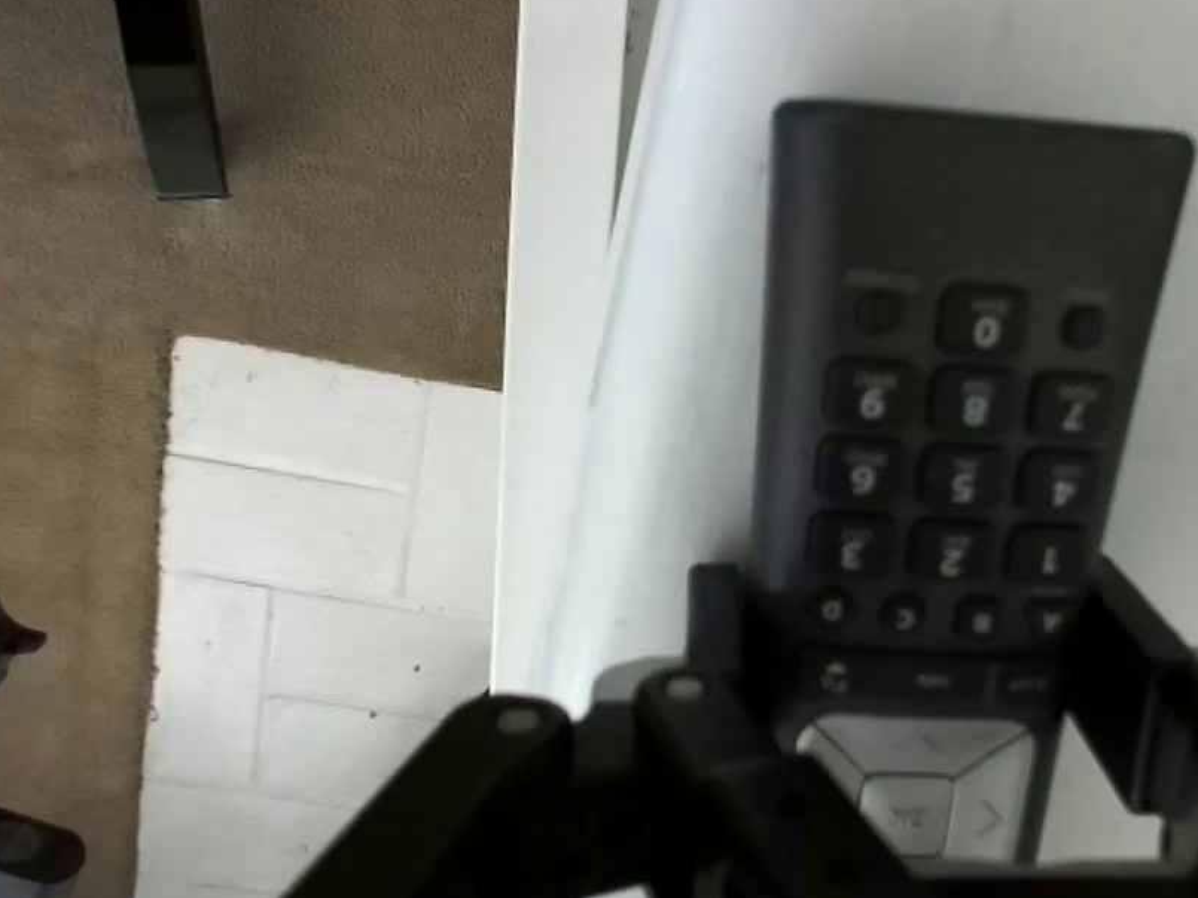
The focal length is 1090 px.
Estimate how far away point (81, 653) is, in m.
1.473
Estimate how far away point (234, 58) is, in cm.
125.6
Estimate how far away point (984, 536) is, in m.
0.140
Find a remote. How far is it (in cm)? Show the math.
Pixel: (972, 230)
Edges: (756, 471), (1107, 503)
Apparent size = √((1107 − 756)² + (503 − 471)²) = 352 px
Actual size ≈ 4.5 cm
Distance = focal length × actual size ÷ apparent size = 1090 × 4.5 ÷ 352 = 13.9 cm
